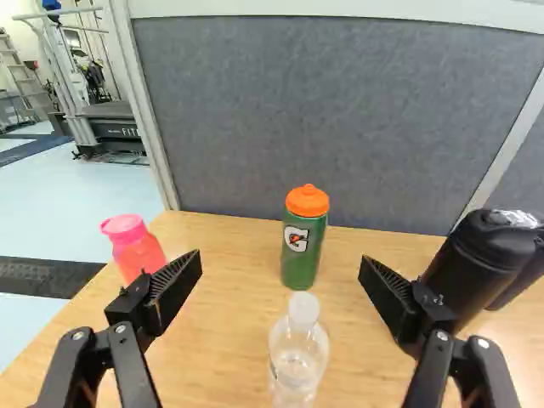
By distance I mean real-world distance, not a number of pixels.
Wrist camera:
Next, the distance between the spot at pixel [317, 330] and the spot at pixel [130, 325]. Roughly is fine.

They're about 0.16 m apart.

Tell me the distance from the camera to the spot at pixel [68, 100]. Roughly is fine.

Roughly 2.32 m from the viewpoint.

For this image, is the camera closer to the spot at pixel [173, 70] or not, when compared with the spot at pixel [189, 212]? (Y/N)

Y

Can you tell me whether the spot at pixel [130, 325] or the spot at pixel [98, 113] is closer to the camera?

The nearer one is the spot at pixel [130, 325].

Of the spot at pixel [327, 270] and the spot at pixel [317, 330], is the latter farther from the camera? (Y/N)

N

